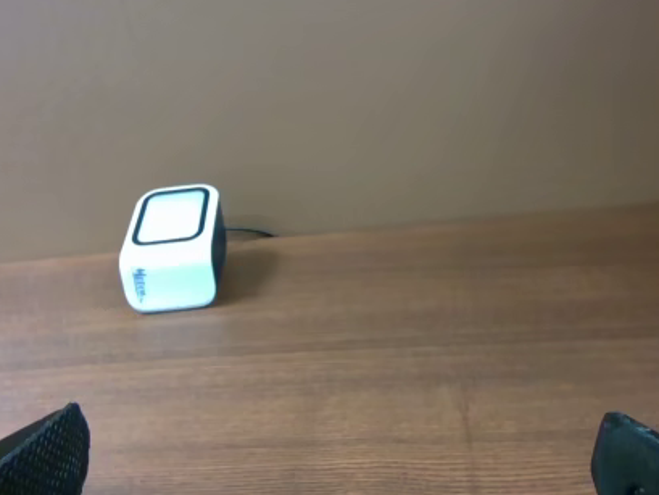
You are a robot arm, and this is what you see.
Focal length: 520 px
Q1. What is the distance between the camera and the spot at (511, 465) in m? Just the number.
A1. 0.306

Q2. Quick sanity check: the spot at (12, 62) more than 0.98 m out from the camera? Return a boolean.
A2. False

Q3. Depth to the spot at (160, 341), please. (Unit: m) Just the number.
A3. 0.470

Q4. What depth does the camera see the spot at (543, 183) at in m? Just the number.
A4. 0.603

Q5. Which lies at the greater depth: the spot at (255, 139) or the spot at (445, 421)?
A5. spot at (255, 139)

